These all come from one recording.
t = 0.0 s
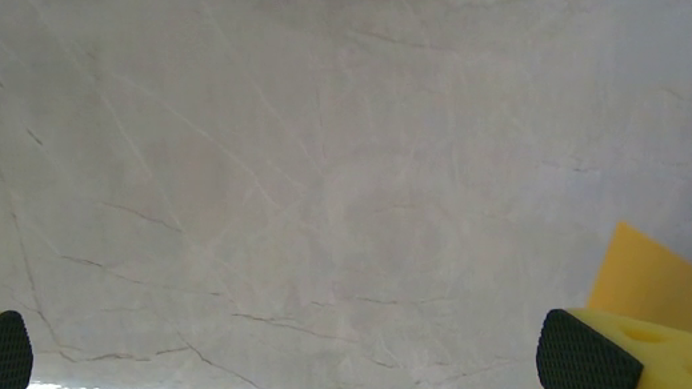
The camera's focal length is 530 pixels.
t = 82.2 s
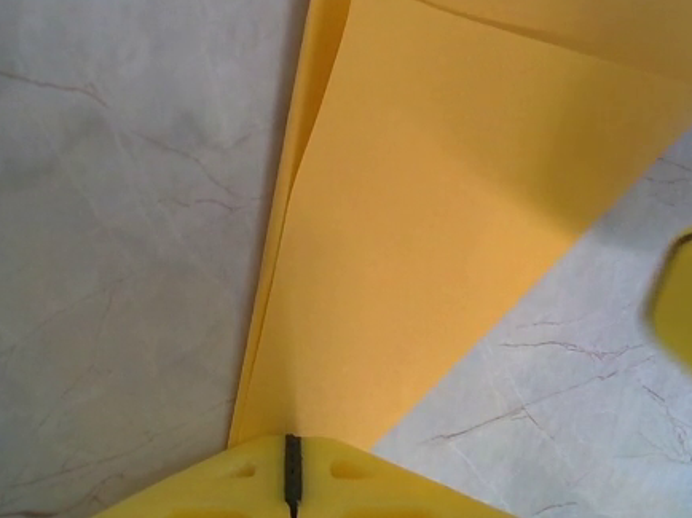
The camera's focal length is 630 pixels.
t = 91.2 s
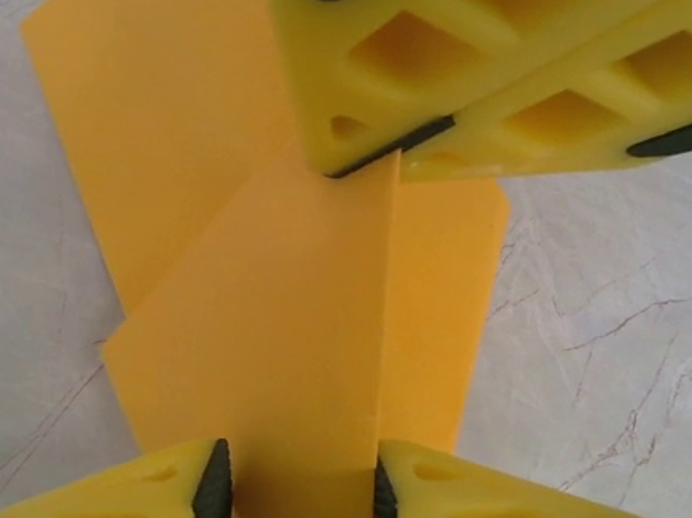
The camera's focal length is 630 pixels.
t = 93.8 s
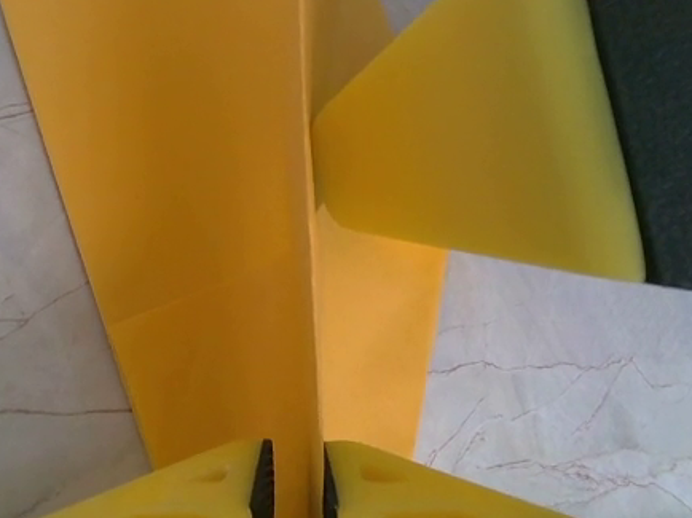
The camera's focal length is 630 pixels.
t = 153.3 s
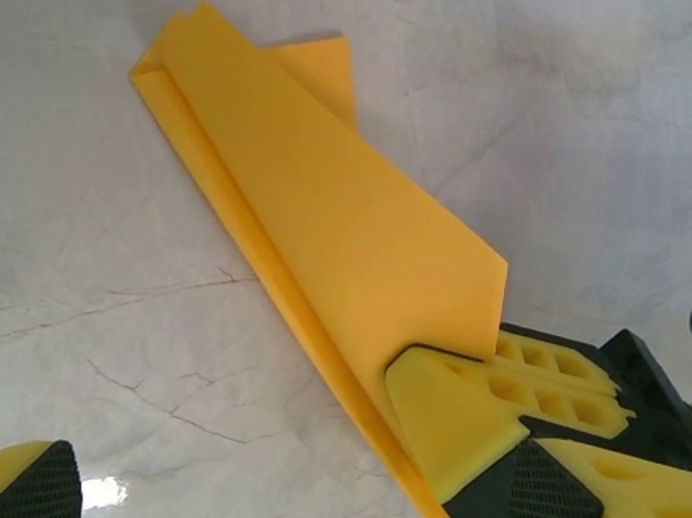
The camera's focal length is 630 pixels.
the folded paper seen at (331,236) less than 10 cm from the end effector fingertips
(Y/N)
Y.

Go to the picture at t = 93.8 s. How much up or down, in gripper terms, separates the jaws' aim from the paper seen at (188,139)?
3.9 cm up.

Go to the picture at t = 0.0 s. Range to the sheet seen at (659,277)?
25.0 cm.

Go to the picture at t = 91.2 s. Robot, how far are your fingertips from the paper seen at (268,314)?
2.4 cm.

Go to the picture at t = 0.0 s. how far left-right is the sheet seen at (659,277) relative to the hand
18.4 cm to the right.

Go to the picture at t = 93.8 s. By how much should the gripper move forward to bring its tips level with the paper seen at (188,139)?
3.8 cm.

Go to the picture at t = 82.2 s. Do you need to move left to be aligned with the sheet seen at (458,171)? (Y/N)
N.

